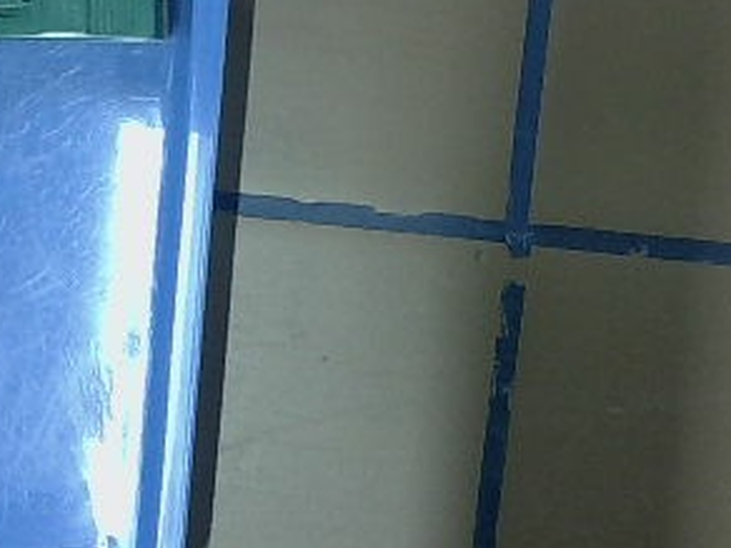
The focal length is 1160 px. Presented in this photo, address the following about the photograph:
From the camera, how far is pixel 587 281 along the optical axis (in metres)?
0.506

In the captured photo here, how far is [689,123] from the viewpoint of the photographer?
0.492 meters

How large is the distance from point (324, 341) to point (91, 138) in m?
0.134

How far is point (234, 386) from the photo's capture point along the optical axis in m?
0.519

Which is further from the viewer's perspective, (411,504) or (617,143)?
(411,504)

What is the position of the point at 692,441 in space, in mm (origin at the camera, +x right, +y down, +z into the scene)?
(143, 73, 519)

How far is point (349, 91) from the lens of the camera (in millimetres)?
492

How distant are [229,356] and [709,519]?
0.734ft

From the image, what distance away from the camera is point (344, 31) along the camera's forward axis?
19.20 inches

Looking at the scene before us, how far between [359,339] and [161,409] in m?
0.091

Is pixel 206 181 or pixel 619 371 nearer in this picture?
pixel 206 181

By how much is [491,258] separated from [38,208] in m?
0.198

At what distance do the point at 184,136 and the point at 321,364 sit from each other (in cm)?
11.6

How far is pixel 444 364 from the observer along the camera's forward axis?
515 mm

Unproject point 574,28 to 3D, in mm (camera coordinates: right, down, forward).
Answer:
(89, -104, 485)

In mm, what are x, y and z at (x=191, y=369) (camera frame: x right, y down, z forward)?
(-73, 39, 492)

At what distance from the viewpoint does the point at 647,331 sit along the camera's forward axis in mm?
510

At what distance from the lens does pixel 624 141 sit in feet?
1.620

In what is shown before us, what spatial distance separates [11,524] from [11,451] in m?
0.033

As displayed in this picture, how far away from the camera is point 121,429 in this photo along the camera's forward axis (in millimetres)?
523
